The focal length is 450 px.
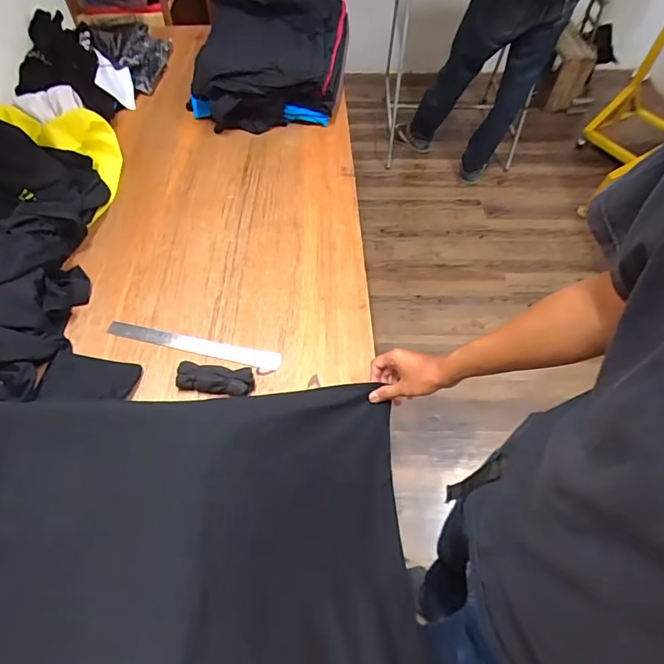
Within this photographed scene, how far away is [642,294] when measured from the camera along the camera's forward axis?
32.4 cm

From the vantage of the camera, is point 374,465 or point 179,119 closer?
point 374,465

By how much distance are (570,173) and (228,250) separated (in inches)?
84.90

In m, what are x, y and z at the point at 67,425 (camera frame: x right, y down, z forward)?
(-0.370, 0.130, 0.612)

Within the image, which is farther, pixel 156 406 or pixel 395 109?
pixel 395 109

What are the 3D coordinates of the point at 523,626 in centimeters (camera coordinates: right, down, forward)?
(18.2, 28.2, 46.4)

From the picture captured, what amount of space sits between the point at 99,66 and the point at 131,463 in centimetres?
103.4

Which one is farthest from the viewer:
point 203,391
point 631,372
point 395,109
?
point 395,109

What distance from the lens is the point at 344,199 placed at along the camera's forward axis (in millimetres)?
1017

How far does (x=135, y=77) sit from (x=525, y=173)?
1.927 metres

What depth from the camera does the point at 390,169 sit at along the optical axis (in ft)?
7.351

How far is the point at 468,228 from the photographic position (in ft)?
6.799

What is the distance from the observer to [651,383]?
31.0 cm

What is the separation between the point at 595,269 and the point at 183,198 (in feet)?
5.894

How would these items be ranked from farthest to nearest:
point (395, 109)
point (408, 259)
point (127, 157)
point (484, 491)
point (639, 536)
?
1. point (395, 109)
2. point (408, 259)
3. point (127, 157)
4. point (484, 491)
5. point (639, 536)

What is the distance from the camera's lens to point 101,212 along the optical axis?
36.79 inches

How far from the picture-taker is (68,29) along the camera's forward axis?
1.211 metres

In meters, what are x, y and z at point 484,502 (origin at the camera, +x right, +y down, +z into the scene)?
(0.171, 0.191, 0.534)

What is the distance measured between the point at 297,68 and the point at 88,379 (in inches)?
32.93

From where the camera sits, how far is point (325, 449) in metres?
0.705

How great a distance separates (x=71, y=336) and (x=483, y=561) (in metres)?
0.738

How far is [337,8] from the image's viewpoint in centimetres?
133.0

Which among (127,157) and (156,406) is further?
(127,157)
